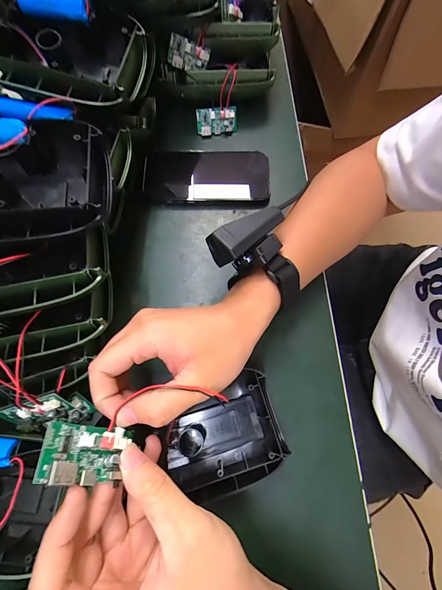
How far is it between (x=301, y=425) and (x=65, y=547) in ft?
0.680

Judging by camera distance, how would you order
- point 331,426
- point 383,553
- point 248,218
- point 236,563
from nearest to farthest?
point 236,563 < point 248,218 < point 331,426 < point 383,553

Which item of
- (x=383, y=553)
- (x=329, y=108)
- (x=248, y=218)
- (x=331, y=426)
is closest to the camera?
(x=248, y=218)

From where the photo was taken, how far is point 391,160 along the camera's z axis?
0.278 m

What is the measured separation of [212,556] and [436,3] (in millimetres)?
684

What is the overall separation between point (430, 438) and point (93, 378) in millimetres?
337

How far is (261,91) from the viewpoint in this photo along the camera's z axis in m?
0.378

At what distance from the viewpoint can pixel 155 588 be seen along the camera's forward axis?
0.477 ft

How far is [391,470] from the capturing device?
1.216 ft

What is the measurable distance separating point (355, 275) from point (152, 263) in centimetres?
34.9

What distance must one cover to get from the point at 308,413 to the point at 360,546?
10.8cm

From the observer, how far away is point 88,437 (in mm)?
167

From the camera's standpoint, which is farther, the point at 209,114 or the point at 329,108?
the point at 329,108

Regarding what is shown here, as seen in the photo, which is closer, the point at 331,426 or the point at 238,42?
the point at 331,426

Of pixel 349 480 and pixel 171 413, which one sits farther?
pixel 349 480

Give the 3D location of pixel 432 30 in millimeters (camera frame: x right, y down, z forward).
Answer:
(332, -416, 432)

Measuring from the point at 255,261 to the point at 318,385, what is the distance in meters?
0.149

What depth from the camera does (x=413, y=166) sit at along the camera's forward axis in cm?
26.2

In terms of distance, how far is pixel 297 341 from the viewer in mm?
296

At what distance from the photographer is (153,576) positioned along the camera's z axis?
5.90 inches

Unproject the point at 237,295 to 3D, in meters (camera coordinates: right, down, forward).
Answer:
(0.014, 0.000, 0.240)

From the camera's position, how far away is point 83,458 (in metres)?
0.161

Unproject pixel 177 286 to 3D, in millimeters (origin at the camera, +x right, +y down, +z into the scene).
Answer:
(-51, -10, 320)
